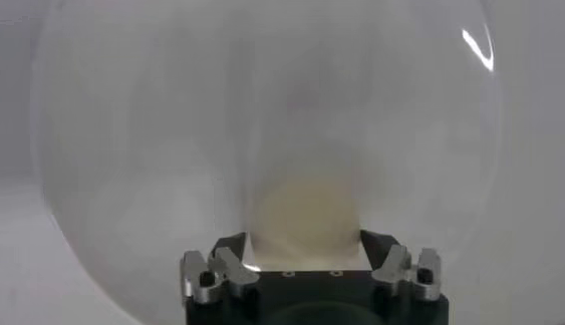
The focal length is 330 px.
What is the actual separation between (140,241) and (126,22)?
0.438 feet

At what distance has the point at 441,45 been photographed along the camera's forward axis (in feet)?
0.812

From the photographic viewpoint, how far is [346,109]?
0.798ft

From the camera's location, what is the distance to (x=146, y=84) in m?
0.204

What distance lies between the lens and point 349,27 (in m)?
0.233

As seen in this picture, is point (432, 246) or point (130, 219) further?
point (432, 246)

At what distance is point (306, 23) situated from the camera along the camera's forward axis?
0.738 feet

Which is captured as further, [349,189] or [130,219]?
[349,189]

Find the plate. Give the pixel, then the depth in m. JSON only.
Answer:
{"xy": [168, 124], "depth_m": 0.212}

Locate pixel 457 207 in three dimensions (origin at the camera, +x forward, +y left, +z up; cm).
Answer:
(27.8, -15.0, -3.8)

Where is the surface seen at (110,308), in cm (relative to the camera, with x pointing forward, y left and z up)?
(22.0, 11.4, -9.7)

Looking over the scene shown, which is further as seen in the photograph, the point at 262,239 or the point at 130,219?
the point at 262,239

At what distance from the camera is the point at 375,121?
250 mm

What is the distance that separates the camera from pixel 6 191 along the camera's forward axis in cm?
19.6

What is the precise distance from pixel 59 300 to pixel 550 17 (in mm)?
439

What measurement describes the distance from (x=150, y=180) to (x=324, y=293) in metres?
0.132

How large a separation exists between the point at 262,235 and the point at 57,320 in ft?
0.470

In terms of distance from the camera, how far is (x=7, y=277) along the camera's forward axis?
202 millimetres
